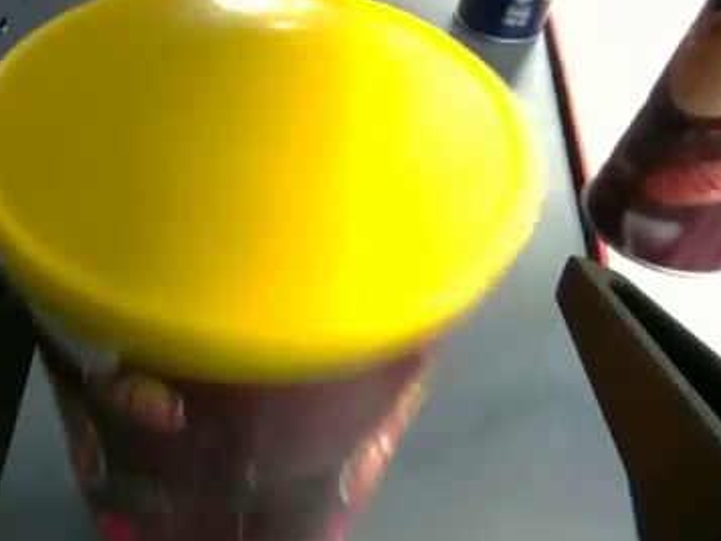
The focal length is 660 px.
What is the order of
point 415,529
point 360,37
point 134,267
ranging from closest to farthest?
1. point 134,267
2. point 360,37
3. point 415,529

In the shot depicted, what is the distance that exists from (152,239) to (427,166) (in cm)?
3.1

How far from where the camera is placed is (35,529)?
0.227 metres

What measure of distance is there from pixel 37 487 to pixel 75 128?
0.217 meters

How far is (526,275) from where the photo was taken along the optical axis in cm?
35.3

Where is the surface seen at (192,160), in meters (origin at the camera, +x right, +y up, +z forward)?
(-0.018, 0.012, 0.070)

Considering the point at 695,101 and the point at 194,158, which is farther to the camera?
the point at 695,101

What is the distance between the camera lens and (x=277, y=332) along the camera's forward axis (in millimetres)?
63

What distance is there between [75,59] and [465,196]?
4.9 centimetres

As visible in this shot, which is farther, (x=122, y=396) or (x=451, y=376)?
(x=451, y=376)

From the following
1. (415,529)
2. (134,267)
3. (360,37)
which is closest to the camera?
(134,267)

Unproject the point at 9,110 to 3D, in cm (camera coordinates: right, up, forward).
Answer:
(-4.0, 1.8, 7.1)

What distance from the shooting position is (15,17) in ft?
0.849

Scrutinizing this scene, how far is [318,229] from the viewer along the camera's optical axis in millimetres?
68

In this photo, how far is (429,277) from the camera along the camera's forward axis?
69 mm

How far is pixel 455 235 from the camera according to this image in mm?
71

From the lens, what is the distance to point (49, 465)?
24.5cm

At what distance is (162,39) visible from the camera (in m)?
0.080

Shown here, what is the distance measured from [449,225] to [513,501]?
0.227m

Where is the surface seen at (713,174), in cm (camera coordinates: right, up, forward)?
(13.1, 3.6, 27.5)

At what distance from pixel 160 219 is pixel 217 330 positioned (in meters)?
0.013
